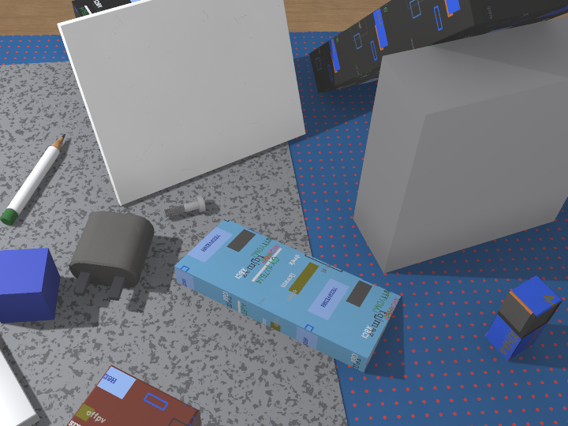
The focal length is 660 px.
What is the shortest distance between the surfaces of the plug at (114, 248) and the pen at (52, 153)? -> 54 millimeters.
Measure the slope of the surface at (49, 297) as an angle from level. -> 90°.
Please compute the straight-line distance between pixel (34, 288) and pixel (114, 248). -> 53 millimeters.
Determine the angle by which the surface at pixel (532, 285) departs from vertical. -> 90°.
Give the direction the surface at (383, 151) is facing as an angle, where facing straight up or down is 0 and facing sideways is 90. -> 90°.
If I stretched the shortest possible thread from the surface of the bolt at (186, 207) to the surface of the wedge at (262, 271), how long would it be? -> 14 millimeters.
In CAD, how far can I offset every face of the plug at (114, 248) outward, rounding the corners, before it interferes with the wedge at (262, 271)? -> 21 millimeters.
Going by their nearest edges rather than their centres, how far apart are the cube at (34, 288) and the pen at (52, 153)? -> 44 millimeters.
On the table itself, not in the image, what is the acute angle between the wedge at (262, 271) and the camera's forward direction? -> 64°.
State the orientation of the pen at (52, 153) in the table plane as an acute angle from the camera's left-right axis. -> 76°.
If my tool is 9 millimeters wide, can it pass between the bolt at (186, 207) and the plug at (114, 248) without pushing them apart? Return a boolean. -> True
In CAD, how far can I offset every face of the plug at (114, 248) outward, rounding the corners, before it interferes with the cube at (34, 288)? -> 9 millimeters.
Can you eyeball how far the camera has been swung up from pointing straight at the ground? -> 39°.
